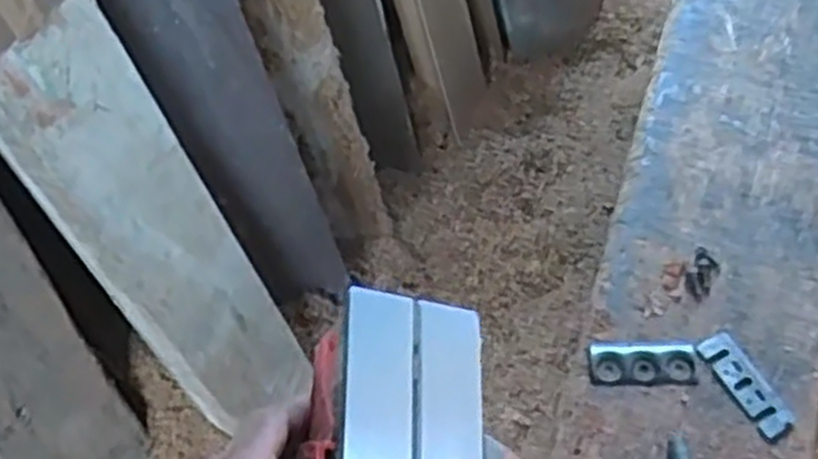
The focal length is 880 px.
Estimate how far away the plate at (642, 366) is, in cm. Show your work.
Edges: (588, 363), (695, 363)
Actual size ≈ 8.2 cm
Size in the image = 695 - 588 = 107 px
Depth = focal length * actual size / size in the image = 880 * 8.2 / 107 = 67.4 cm
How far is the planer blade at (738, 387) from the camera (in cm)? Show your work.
Edges: (709, 337), (785, 434)
Actual size ≈ 9.2 cm
Size in the image = sqrt((785 - 709)^2 + (434 - 337)^2) = 123 px
Depth = focal length * actual size / size in the image = 880 * 9.2 / 123 = 65.8 cm
